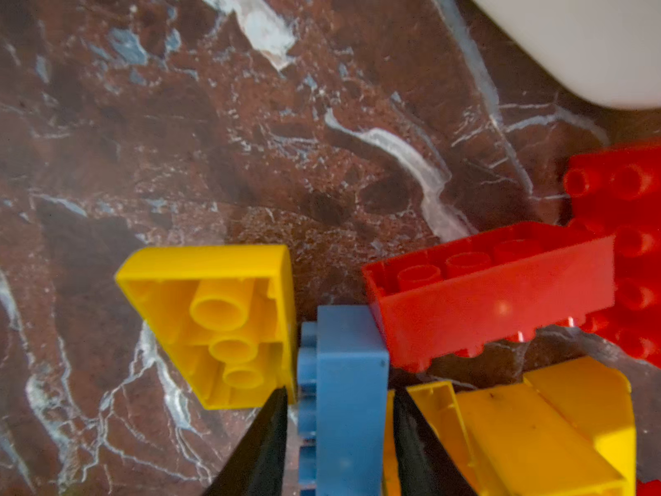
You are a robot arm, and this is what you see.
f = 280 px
Question: Out of the spot at pixel (554, 60) and the spot at pixel (650, 400), which is closer in? Use a full sentence.
Answer: Between the spot at pixel (554, 60) and the spot at pixel (650, 400), the one that comes first in depth is the spot at pixel (554, 60).

Question: Out of the spot at pixel (471, 221) and the spot at pixel (570, 58), which is closer in? Use a full sentence.
Answer: Between the spot at pixel (471, 221) and the spot at pixel (570, 58), the one that comes first in depth is the spot at pixel (570, 58).

Question: Estimate the true distance between the spot at pixel (523, 243) and the spot at pixel (570, 58). Use centimeters. Round it. Use a full sentence.
Answer: Going straight from the spot at pixel (523, 243) to the spot at pixel (570, 58) covers 5 cm.

Question: Quick one: depth of the spot at pixel (582, 110) in centimeters? Round it. Use a full sentence.
Answer: Seen from the camera, the spot at pixel (582, 110) lies at a depth of 9 cm.

Question: Compute the depth of the spot at pixel (523, 243) in camera coordinates. Use centimeters. Round it. Use a full sentence.
Answer: The spot at pixel (523, 243) is at a depth of 8 cm.

Question: Find the distance between the spot at pixel (428, 115) and the camera. Use centimeters. Round it. Use a full sentence.
Answer: The range from the camera to the spot at pixel (428, 115) is 9 cm.

Question: Determine the distance from the spot at pixel (471, 221) to the spot at pixel (650, 400). Use centimeters. Round it. Use a full sentence.
Answer: Measured point to point, the spot at pixel (471, 221) and the spot at pixel (650, 400) are 12 cm apart.

